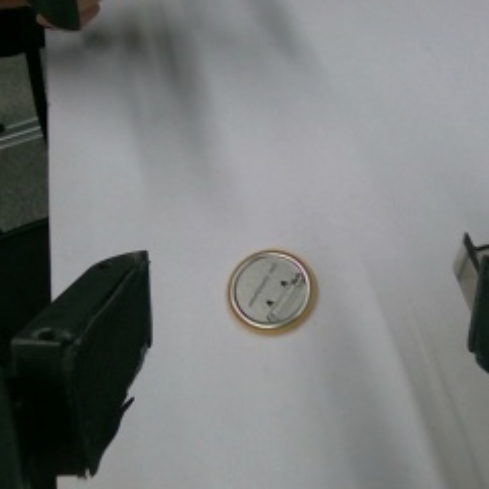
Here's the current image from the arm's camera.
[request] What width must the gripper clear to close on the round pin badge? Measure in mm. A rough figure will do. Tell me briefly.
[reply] Something like 44mm.
